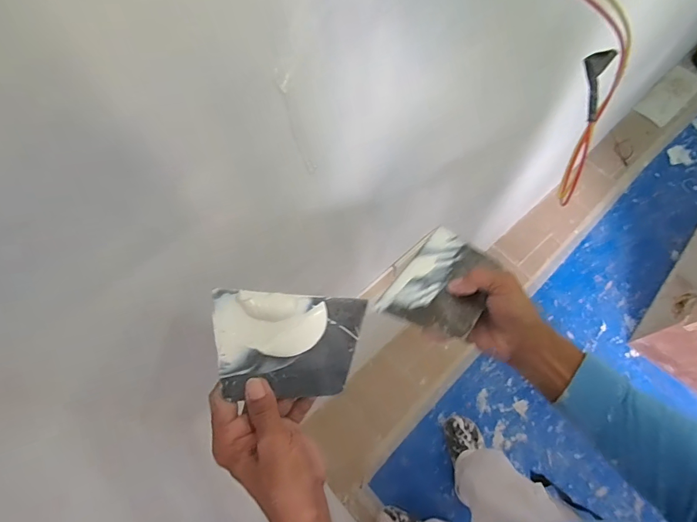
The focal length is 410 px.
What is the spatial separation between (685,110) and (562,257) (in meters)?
1.081

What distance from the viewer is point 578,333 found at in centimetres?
147.4

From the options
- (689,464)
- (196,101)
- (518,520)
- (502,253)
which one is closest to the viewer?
(196,101)

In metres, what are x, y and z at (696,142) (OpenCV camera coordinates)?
(1.605, -0.549, 1.752)

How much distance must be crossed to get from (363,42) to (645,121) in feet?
6.597

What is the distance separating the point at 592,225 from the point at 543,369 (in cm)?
151.0

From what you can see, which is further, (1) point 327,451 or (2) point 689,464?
(1) point 327,451

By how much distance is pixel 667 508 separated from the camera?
1.111 feet

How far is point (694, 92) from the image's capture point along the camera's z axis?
1.856 meters

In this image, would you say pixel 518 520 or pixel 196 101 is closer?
pixel 196 101

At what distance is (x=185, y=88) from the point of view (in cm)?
28.6

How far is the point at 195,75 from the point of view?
0.935ft

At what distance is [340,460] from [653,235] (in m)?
1.517

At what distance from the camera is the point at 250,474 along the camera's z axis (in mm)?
341

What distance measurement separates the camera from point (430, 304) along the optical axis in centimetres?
42.0

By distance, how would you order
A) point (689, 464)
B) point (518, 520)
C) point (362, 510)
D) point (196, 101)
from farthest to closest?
point (362, 510), point (518, 520), point (689, 464), point (196, 101)

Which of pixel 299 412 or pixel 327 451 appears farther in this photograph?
pixel 327 451

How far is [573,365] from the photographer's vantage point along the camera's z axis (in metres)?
0.384

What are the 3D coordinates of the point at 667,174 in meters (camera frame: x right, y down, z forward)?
(1.404, -0.381, 1.684)

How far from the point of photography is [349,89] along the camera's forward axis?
1.237 feet

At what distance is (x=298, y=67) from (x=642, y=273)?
69.14 inches

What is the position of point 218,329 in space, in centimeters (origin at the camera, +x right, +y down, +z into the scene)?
(-10.9, 5.9, 36.6)

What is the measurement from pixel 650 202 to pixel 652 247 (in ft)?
0.683
